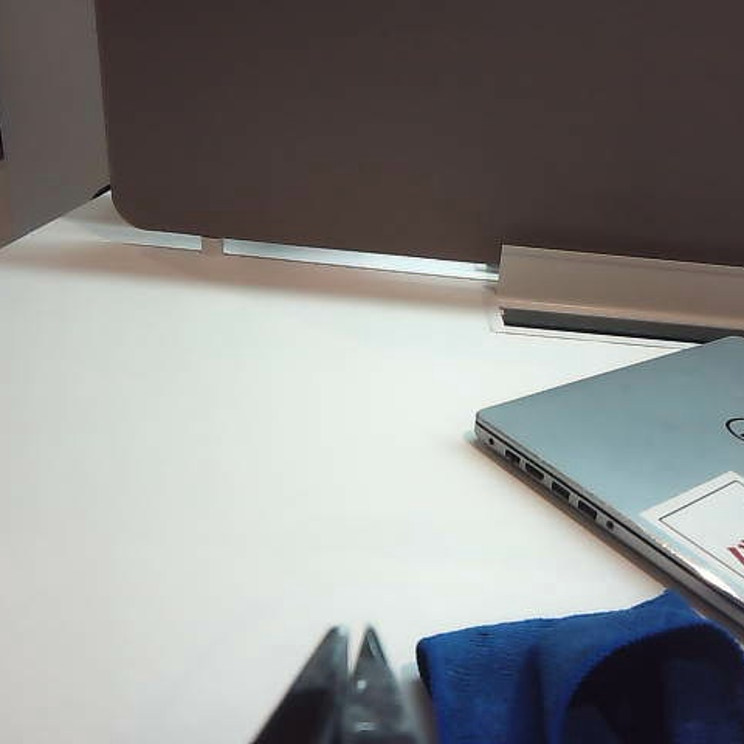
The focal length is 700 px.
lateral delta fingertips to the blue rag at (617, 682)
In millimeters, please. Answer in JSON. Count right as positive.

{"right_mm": 80}

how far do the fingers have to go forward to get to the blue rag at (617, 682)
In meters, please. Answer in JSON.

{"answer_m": 0.108}

